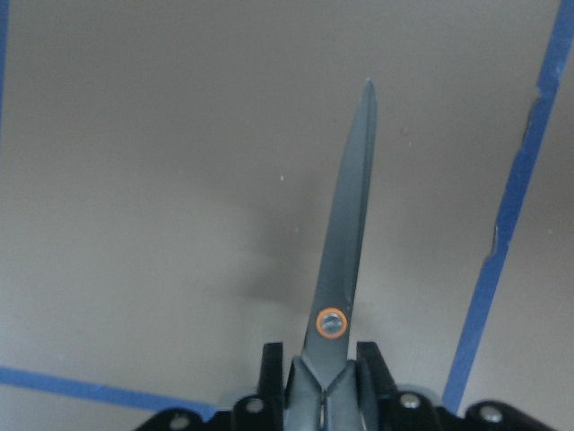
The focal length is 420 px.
- pixel (443, 68) z-depth (centimetres): 18.4
- depth at pixel (59, 292) (centimetres): 20.4
- pixel (408, 227) depth estimate (centimetres): 19.7
- pixel (237, 189) z distance from camera (centimetres): 19.4
- pixel (73, 110) camera range (centimetres): 18.9
- pixel (21, 102) z-depth (centimetres): 18.8
- viewer distance to pixel (535, 258) (centimetres): 19.9
